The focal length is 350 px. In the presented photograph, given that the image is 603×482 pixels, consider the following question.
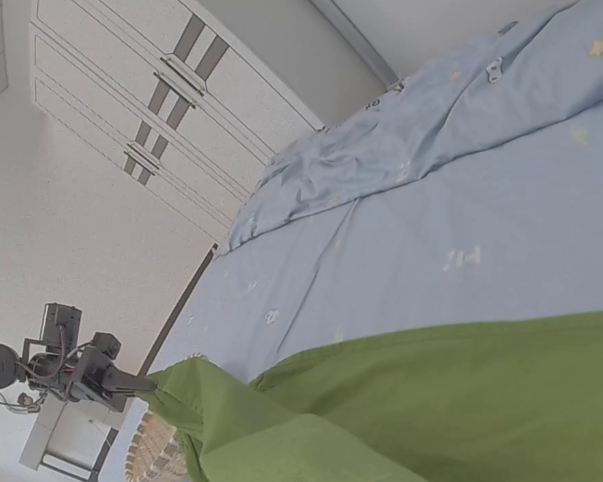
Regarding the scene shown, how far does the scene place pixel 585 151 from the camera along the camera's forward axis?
0.339 metres

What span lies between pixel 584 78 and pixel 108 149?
2530mm

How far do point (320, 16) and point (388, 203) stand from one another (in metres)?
1.297

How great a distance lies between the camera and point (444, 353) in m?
0.300

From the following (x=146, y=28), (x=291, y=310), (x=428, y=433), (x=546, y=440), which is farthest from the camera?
(x=146, y=28)

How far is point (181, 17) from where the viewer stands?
1248 millimetres

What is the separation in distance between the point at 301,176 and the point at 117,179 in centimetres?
208.9

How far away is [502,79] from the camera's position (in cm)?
49.6

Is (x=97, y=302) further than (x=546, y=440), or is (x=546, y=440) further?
(x=97, y=302)

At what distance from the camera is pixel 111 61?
5.170 ft

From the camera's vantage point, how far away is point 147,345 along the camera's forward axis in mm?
3196

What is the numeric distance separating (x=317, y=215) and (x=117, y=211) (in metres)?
2.343

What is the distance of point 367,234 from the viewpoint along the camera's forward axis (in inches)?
23.61

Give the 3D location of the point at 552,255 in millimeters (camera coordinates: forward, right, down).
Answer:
(289, 239, 5)

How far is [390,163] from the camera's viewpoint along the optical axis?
0.655 meters

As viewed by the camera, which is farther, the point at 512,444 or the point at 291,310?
the point at 291,310

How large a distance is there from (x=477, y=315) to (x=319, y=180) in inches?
23.97

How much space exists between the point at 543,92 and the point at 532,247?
0.268 metres

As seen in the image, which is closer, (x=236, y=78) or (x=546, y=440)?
(x=546, y=440)

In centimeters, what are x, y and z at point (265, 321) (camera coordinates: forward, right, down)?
(68.6, -7.2, 15.4)

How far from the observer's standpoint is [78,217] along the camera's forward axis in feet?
8.811

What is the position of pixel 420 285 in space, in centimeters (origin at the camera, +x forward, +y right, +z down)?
(41.0, 14.3, 5.1)

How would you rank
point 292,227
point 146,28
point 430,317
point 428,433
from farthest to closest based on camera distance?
point 146,28
point 292,227
point 430,317
point 428,433
